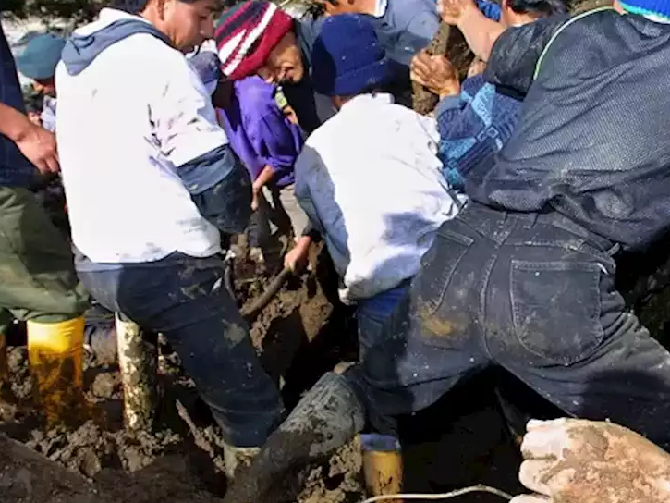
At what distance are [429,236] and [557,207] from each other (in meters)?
0.56

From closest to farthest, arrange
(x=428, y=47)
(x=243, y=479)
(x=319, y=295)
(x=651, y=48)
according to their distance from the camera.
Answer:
1. (x=651, y=48)
2. (x=243, y=479)
3. (x=428, y=47)
4. (x=319, y=295)

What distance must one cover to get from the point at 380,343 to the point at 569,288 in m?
0.72

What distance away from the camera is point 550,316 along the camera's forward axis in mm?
2504

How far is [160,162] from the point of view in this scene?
2870mm

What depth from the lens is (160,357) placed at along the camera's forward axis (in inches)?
165

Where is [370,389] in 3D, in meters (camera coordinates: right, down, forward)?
(0.12, 0.47, 3.05)

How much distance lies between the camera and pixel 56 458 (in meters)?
3.32

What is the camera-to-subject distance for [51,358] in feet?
11.4

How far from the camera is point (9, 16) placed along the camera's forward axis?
15.7 metres

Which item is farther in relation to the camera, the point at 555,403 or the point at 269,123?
the point at 269,123

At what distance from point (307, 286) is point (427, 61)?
5.33 feet

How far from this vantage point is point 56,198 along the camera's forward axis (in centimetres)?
543

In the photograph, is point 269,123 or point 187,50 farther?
point 269,123

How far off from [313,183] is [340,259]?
0.28 meters

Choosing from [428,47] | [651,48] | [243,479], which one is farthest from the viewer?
[428,47]

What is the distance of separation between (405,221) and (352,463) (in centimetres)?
130

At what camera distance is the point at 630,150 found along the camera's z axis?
8.12 feet

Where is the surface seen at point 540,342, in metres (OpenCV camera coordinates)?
(0.59, 0.26, 2.53)

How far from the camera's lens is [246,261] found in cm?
522

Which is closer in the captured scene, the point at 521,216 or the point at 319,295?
the point at 521,216

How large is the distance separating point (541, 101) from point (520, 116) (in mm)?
96

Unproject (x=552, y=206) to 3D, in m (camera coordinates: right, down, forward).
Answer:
(0.64, -0.13, 2.59)
